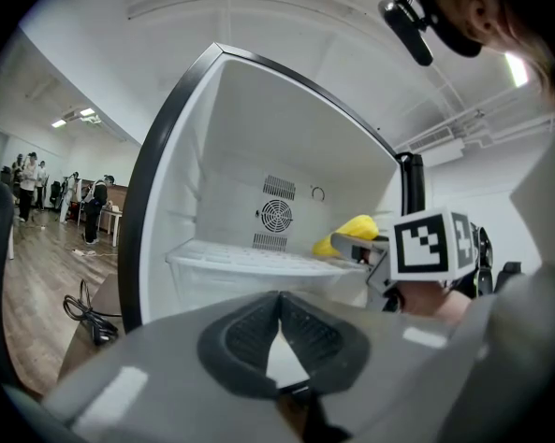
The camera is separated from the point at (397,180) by 25 cm.
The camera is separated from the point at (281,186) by 36 cm.
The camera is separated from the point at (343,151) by 26 cm.
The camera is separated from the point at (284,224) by 37 cm.
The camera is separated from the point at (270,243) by 35 cm.
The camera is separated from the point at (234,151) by 31 cm.
